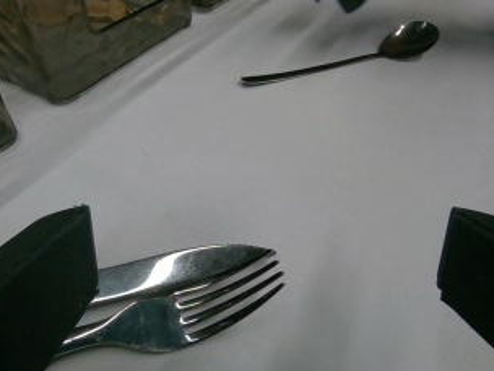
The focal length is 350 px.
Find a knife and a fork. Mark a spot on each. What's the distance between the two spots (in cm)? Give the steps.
Knife: pixel (150, 277), depth ~ 14.6 cm
Fork: pixel (153, 324), depth ~ 13.3 cm
Difference in the image plane ~ 1.6 cm
Depth difference = 14.6 - 13.3 = 1.3 cm
Total distance = sqrt(difference in the image plane**2 + depth difference**2) = sqrt(1.6**2 + 1.3**2) = 2.1 cm
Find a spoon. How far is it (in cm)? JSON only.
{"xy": [413, 38], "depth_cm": 28.9}
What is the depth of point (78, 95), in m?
0.225
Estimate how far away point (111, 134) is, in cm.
20.4
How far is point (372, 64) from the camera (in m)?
0.284
